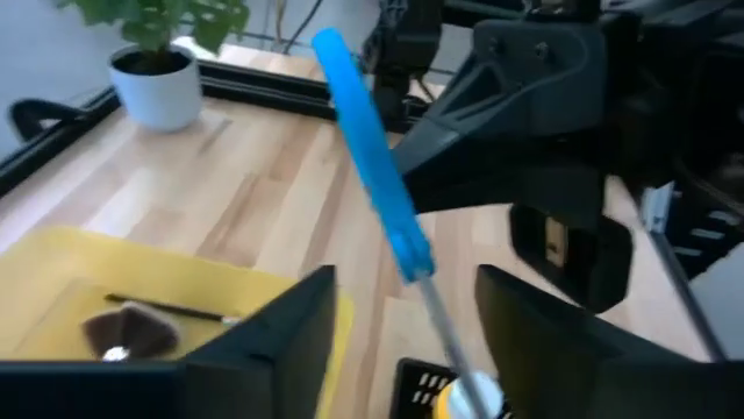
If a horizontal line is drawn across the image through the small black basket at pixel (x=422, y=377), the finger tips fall above it.
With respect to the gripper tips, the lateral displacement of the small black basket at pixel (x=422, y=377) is 2.3 cm right.
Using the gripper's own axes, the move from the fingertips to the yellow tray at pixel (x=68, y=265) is 26.3 cm left, 9.0 cm down and 17.5 cm forward.
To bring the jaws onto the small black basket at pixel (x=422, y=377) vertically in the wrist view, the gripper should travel 14.3 cm down.
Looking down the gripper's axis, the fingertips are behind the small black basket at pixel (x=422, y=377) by 11.2 cm.
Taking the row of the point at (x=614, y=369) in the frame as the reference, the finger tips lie above it.
